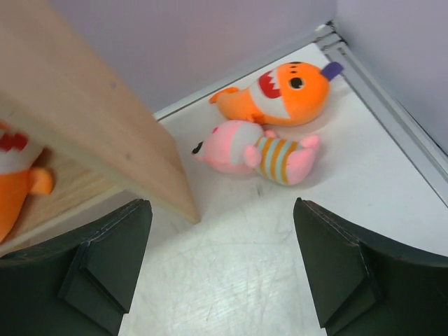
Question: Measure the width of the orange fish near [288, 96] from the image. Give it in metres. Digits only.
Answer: 0.091

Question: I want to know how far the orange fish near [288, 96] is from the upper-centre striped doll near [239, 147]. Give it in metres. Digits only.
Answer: 0.112

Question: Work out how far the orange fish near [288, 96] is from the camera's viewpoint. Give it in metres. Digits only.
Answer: 0.432

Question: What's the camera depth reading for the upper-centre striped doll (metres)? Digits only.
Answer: 0.430

